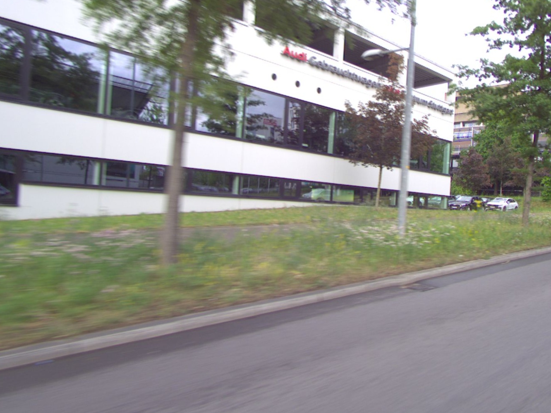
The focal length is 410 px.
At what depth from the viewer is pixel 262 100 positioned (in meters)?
6.29

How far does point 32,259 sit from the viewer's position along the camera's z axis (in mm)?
5511

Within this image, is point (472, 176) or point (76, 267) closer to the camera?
point (76, 267)

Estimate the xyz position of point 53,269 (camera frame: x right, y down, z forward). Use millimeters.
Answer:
(-2809, 768, 5486)

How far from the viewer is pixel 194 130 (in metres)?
17.9

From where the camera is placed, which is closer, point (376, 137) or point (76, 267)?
point (76, 267)

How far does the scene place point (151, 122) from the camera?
16.7 m

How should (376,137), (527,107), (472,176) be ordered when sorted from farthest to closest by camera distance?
(472,176)
(376,137)
(527,107)

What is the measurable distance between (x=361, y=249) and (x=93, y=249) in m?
4.61

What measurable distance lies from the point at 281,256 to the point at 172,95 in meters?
3.09

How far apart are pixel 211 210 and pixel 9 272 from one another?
13.2 meters

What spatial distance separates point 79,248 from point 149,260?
37.1 inches

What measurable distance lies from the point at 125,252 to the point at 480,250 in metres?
7.78

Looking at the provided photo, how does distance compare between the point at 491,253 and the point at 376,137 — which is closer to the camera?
the point at 491,253

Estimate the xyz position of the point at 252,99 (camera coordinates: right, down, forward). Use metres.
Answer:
(-0.37, -1.66, 6.58)

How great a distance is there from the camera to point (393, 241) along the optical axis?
8839 mm

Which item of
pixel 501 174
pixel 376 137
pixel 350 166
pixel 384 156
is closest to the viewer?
pixel 376 137

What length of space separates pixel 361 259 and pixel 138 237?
401 centimetres

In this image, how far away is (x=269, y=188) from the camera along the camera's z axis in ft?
140

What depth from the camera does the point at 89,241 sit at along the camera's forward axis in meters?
6.70

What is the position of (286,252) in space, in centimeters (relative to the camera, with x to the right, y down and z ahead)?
(20, 80, 744)

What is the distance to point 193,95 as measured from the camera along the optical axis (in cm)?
617

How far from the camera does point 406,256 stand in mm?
8032
